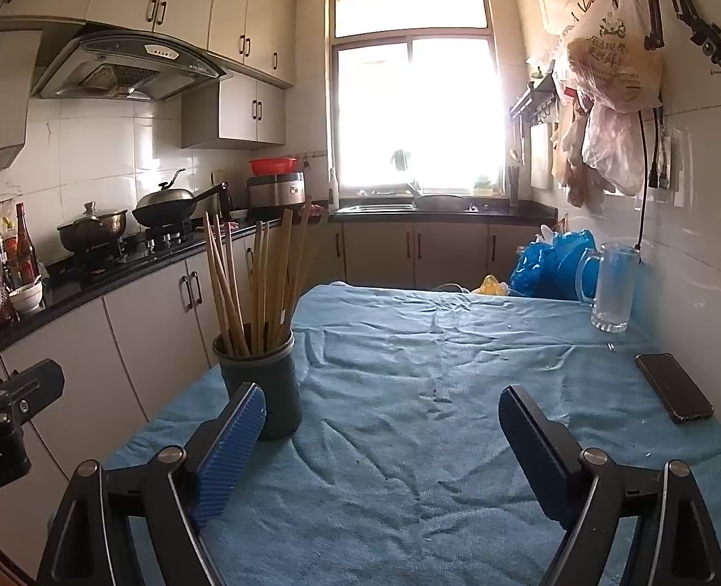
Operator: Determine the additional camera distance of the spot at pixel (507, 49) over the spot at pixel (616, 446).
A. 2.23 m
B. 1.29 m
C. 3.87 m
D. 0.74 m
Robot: B. 1.29 m
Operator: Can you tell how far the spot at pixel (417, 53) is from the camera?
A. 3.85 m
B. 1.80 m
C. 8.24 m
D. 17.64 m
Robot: B. 1.80 m
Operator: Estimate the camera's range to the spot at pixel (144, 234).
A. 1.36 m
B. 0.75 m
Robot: A. 1.36 m
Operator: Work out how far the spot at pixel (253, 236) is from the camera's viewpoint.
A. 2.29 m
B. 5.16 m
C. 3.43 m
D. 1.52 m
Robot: D. 1.52 m
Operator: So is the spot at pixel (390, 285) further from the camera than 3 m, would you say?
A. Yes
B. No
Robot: B. No
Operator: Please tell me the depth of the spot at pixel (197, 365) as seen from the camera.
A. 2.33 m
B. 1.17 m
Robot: B. 1.17 m
